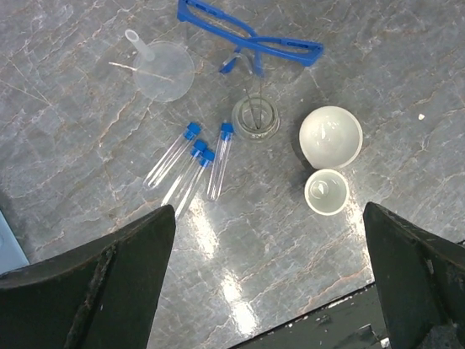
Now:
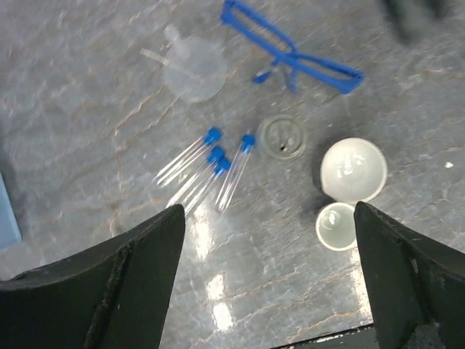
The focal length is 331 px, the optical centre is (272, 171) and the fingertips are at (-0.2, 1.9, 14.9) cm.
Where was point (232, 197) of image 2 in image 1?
[222, 185]
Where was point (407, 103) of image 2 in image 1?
[370, 65]
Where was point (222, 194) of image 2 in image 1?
[212, 184]
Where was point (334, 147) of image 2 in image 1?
[308, 119]
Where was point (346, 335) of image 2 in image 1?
[355, 296]
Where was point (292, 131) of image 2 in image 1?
[264, 110]
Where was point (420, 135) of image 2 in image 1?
[389, 93]
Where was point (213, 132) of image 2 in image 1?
[192, 127]
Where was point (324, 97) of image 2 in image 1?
[291, 74]
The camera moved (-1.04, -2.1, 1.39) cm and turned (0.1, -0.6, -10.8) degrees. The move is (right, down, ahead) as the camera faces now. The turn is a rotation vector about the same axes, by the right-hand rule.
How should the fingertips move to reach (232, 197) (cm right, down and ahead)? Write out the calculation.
In image 1: (222, 185)
Lens distortion: small
Corrected for the turn = (222, 185) rotated by (-0.1, 0.6, 10.8) degrees = (224, 176)
Disparity in y = 176 - 197 = -21 px
Pixels from centre = 176 - 171 = 5 px
Depth = (focal length × move down - pixels from centre × move ahead) / disparity = (331 × (-2.1) - 5 × 1.39) / (-21) = (-695.1 - 6.95) / (-21) = -702.05 / (-21) = 33.4 cm
Right of the camera = (x - centre x) × depth / focal length = (232 - 272) × 33.4 / 331 = -4.0 cm
Down from the camera = (y - centre y) × depth / focal length = (197 - 171) × 33.4 / 331 = 2.6 cm
From the fingertips = (right, down, depth) - fingertips = (-4.0, 2.6, 33.4) - (-0.2, 1.9, 14.9) = (-3.8, 0.7, 18.5) cm
Between the fingers? no
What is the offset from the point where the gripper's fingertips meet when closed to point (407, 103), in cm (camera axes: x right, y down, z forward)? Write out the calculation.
In image 1: (370, 65)
Lens distortion: small
Corrected for the turn = (370, 65) rotated by (-0.1, 0.6, 10.8) degrees = (392, 86)
Disparity in y = 86 - 103 = -17 px
Pixels from centre = 86 - 171 = -85 px
Depth = (focal length × move down - pixels from centre × move ahead) / disparity = (331 × (-2.1) - (-85) × 1.39) / (-17) = (-695.1 - (-118.15)) / (-17) = -576.95 / (-17) = 33.9 cm
Right of the camera = (x - centre x) × depth / focal length = (407 - 272) × 33.9 / 331 = 13.8 cm
Down from the camera = (y - centre y) × depth / focal length = (103 - 171) × 33.9 / 331 = -7.0 cm
From the fingertips = (right, down, depth) - fingertips = (13.8, -7.0, 33.9) - (-0.2, 1.9, 14.9) = (14.0, -8.9, 19.0) cm
Between the fingers? no
